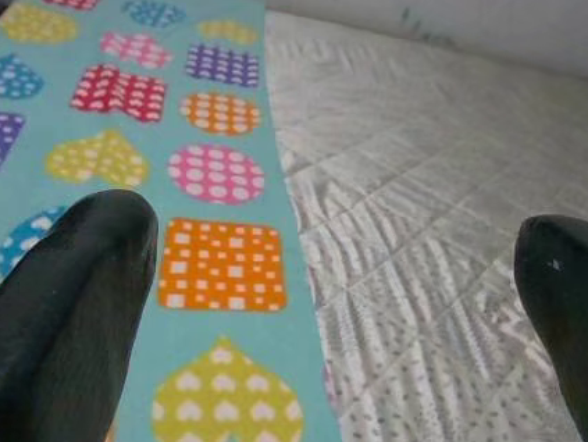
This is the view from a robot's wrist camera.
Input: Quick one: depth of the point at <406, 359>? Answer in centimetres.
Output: 57.1 centimetres.
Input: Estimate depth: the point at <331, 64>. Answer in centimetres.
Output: 113.6 centimetres.
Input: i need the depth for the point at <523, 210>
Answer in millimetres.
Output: 861 millimetres.
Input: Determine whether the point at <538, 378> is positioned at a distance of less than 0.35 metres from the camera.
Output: No.
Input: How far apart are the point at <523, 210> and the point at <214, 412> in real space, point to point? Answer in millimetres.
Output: 594 millimetres.
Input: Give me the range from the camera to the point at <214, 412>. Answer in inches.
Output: 18.7 inches.
